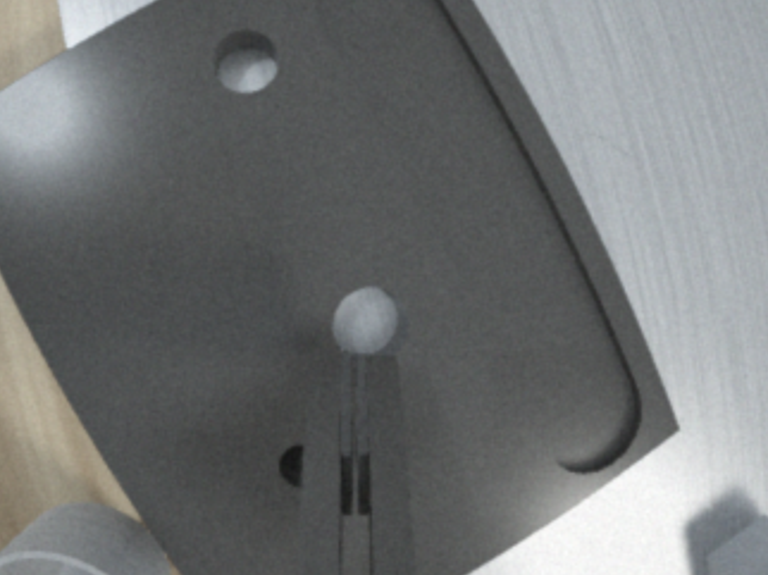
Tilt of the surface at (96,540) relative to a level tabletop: 87°
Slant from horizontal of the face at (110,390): 0°
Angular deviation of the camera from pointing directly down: 11°
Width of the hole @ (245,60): 0.6 inches
